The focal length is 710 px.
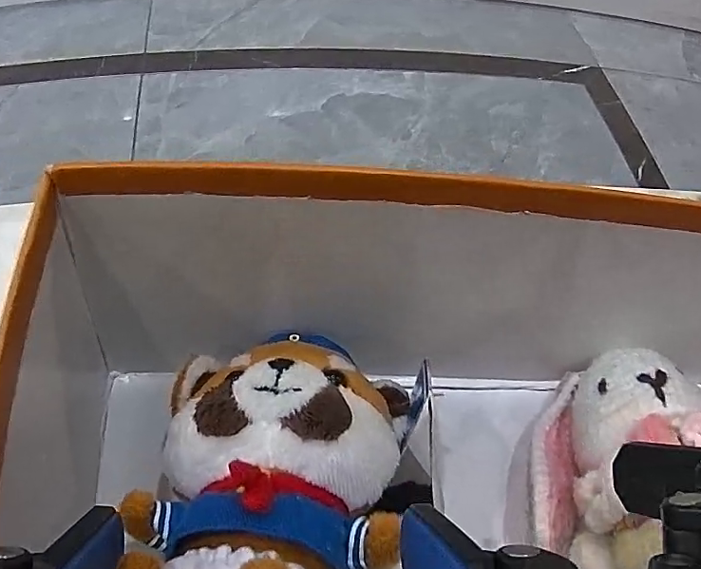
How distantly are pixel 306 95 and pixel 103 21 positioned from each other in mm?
386

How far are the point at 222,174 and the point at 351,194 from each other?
3.5 centimetres

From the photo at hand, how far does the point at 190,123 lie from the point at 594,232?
81.2 cm

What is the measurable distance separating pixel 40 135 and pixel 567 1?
0.97m

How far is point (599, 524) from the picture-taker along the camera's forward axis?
0.20m

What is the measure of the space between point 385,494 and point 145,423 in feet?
0.30

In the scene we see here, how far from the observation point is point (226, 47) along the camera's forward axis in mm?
1057

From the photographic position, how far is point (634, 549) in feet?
0.63

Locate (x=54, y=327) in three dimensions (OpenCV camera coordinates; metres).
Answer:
(-0.081, 0.011, 0.184)

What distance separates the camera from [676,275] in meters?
0.23

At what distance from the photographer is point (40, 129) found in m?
0.91

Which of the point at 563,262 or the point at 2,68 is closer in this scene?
the point at 563,262

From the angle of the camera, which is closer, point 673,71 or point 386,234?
point 386,234

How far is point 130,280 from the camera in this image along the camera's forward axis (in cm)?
21.3

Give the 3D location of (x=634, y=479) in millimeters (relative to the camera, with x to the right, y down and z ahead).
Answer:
(70, 45, 160)

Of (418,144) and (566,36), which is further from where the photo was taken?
(566,36)

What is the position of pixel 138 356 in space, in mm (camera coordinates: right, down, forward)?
(-76, 25, 248)

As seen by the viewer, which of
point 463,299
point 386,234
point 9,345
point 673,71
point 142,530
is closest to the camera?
point 9,345

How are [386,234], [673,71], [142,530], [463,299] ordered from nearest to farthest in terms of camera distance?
1. [142,530]
2. [386,234]
3. [463,299]
4. [673,71]

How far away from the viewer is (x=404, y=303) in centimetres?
23.0

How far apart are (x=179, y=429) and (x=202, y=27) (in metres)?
1.02

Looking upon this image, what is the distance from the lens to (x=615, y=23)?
1.28 meters

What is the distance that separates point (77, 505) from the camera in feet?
0.66
